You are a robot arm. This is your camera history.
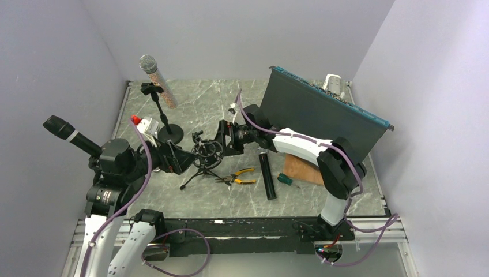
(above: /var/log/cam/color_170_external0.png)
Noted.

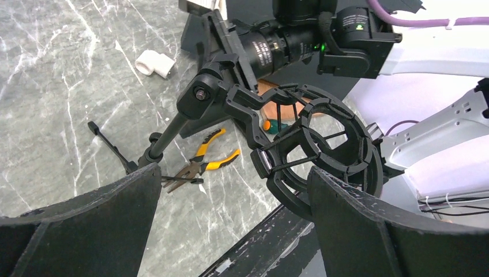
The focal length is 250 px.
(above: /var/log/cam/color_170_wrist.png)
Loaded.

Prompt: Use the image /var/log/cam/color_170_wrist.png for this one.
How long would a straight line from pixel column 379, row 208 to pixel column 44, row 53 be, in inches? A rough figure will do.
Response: 20 inches.

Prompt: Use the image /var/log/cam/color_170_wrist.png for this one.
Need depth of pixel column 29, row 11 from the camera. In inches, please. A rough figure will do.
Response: 16 inches.

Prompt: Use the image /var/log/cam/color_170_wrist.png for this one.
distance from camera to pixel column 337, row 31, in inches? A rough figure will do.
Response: 11 inches.

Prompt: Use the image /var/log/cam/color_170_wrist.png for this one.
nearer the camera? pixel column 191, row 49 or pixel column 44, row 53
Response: Pixel column 44, row 53.

